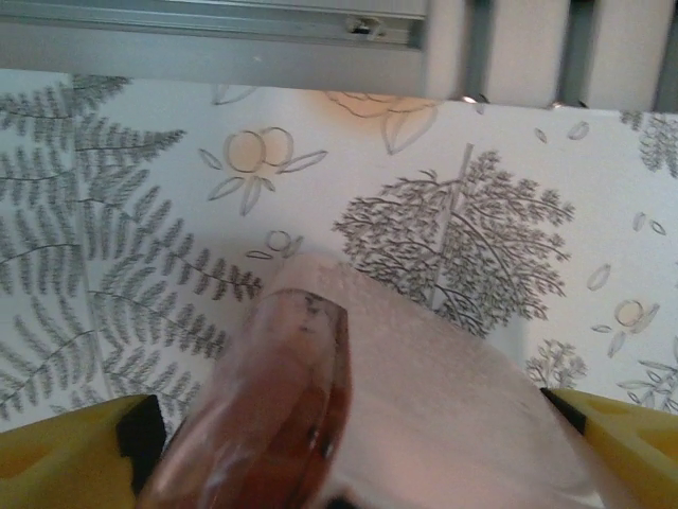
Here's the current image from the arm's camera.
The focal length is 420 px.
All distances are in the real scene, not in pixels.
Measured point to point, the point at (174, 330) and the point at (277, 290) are 3.4 cm apart.
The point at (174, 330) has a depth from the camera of 11.7 cm.
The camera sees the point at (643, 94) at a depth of 11.7 cm.
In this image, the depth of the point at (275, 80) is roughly 11.0 cm.
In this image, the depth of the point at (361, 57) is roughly 11.3 cm.
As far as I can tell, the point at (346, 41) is 11.3 cm from the camera.
